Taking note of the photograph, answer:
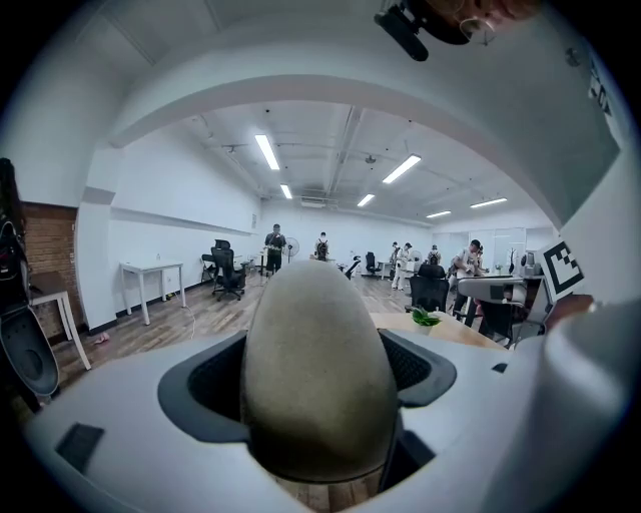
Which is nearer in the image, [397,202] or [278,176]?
[278,176]

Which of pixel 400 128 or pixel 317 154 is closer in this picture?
pixel 400 128

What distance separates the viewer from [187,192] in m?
2.20

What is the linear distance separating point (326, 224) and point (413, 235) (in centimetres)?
403.1

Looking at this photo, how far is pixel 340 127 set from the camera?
2.32 m

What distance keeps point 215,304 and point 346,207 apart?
545.9cm

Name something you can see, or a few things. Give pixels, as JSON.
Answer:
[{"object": "case", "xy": [318, 381]}]

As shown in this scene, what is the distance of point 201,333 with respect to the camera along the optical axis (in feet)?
4.79

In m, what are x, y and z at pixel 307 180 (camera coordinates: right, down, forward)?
(-0.311, -2.575, 4.863)

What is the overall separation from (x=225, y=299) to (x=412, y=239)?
7224 mm

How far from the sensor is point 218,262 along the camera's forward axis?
7.927 ft

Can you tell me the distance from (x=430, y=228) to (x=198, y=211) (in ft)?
28.32

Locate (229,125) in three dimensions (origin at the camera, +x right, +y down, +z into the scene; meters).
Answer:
(-1.648, -2.460, 2.077)

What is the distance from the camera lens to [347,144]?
280.5 centimetres

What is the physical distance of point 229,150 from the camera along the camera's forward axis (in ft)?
7.79

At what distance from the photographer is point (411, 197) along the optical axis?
5420 millimetres

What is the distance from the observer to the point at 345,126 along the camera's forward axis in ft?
7.44

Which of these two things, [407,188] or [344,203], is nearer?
[407,188]
